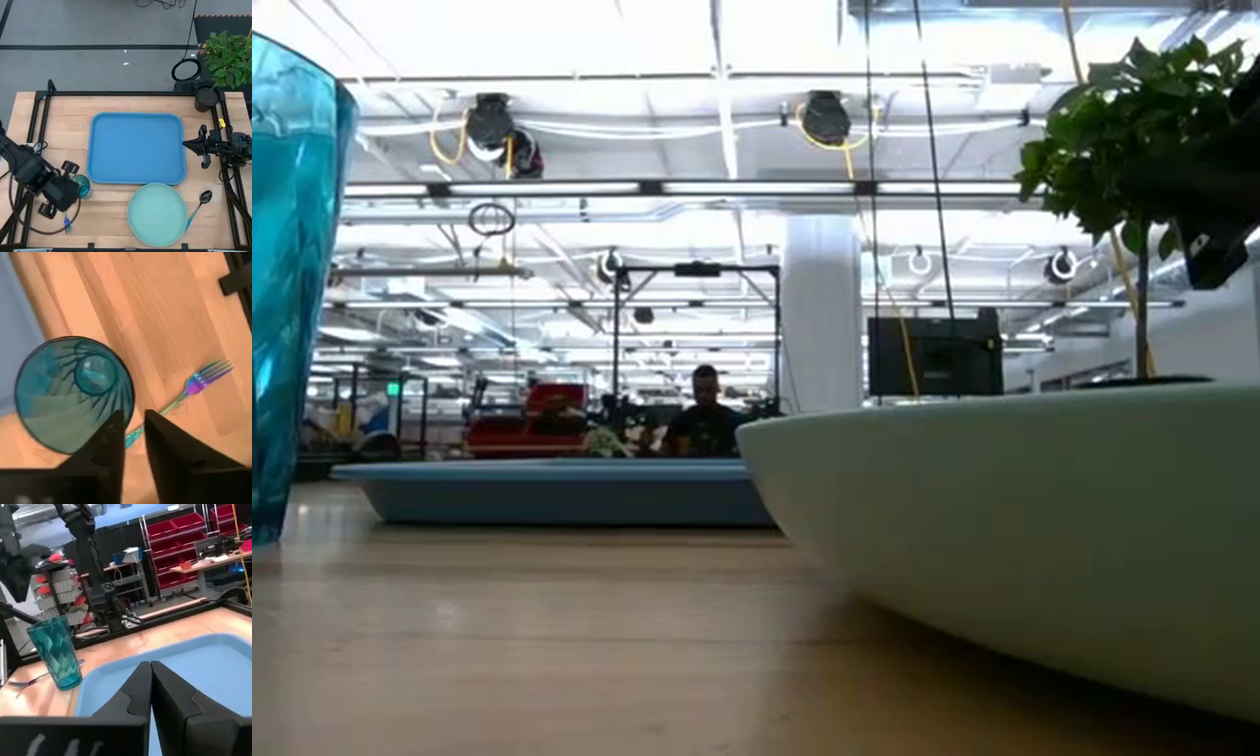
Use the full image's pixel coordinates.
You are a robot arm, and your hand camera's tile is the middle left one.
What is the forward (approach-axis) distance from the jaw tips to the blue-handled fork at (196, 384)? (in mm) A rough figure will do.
Approx. 200 mm
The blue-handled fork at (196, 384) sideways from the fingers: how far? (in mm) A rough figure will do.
104 mm right
